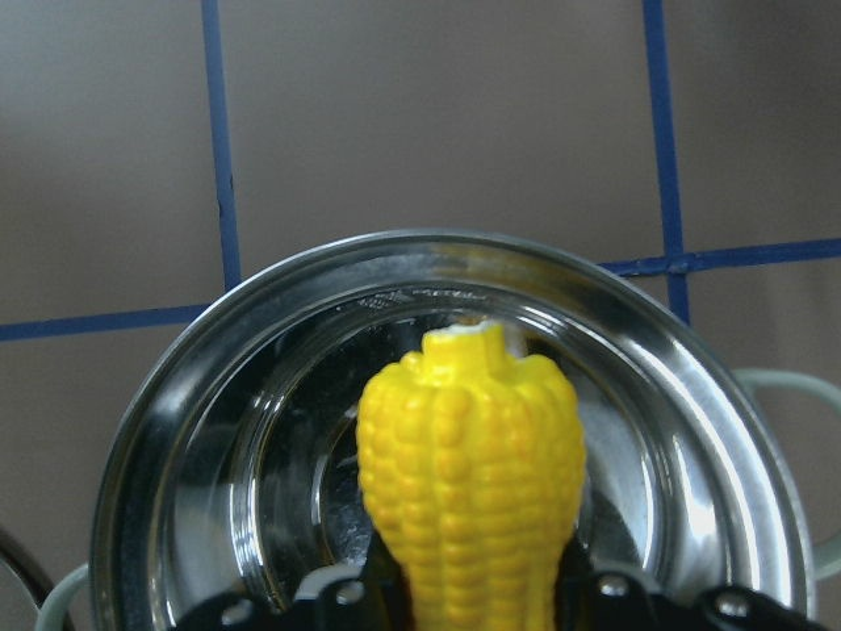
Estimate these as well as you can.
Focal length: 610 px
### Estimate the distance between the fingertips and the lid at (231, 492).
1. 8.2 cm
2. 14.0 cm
2

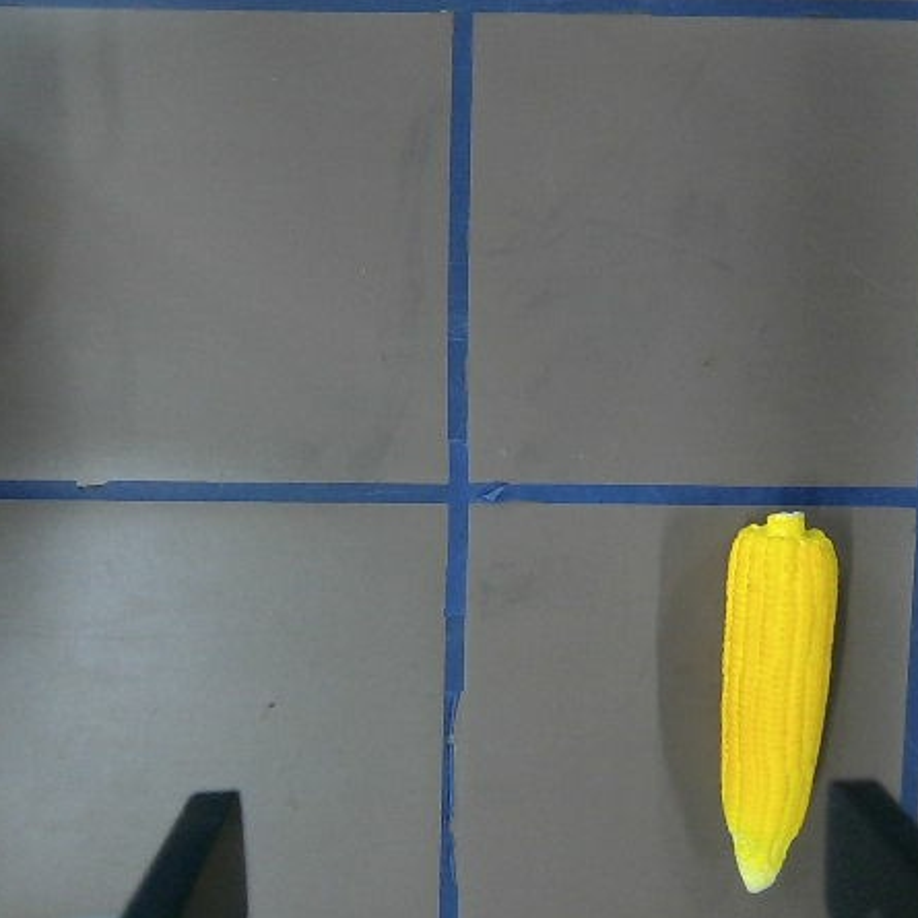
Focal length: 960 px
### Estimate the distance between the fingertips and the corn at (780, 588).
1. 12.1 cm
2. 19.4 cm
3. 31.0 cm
3

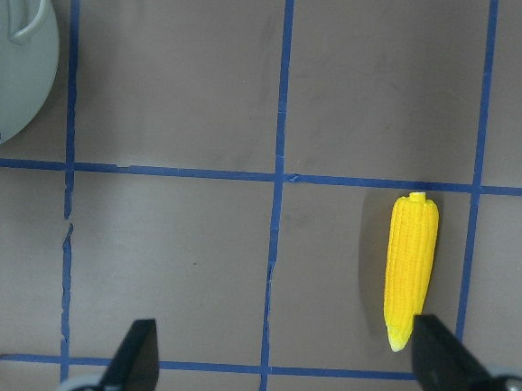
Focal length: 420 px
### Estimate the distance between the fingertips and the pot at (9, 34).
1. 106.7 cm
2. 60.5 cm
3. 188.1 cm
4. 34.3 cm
4

